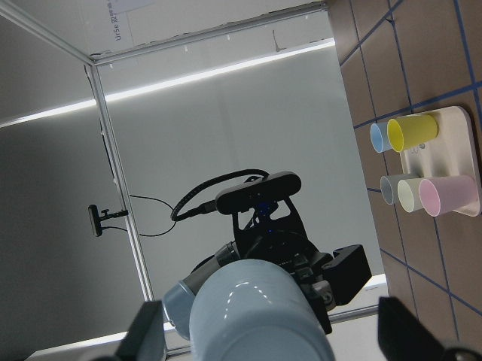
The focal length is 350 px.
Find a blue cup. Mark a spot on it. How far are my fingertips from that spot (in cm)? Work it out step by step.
Where the fingertips would meet: pixel (268, 306), depth: about 16.0 cm
Blue cup: pixel (379, 135), depth: about 89.3 cm
Forward = object depth - fingertip depth = 89.3 - 16.0 = 73.3 cm
Right of the fingertips: about 33.6 cm
Down from the fingertips: about -17.2 cm
Distance = sqrt(forward^2 + right^2 + down^2) = sqrt(73.3^2 + 33.6^2 + (-17.2)^2) = 82.4 cm
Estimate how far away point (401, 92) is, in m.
0.89
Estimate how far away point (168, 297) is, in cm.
45.3
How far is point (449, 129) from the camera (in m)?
0.71
